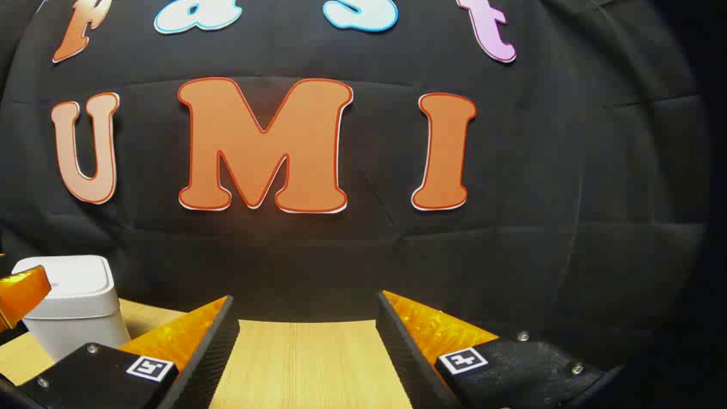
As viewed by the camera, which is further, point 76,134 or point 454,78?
point 454,78

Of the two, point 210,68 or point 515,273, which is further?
point 515,273

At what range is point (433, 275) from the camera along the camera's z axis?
2.741 feet

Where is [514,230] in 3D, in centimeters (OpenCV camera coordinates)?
(54.5, 10.4, 90.6)

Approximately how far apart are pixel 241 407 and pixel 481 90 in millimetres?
1127

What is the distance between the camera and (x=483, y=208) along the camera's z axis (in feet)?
2.803

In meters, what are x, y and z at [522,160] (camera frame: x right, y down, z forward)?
(0.575, -0.163, 0.886)

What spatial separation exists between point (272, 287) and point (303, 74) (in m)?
0.643

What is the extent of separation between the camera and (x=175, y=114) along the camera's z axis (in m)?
0.566

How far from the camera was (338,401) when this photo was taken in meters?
0.437

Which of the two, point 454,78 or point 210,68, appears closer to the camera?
point 210,68

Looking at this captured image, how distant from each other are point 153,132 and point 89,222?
35.8 cm

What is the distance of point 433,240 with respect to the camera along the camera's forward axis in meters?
0.811

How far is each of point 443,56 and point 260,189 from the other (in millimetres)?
706

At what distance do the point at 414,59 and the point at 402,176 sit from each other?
1.271ft

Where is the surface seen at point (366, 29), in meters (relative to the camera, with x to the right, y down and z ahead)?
(0.044, -0.558, 0.675)

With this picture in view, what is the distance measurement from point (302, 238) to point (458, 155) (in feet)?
1.679

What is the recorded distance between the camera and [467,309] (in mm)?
905

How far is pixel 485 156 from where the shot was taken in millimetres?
832

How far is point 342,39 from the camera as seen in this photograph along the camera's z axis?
2.154 feet

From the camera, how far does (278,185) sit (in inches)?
26.17
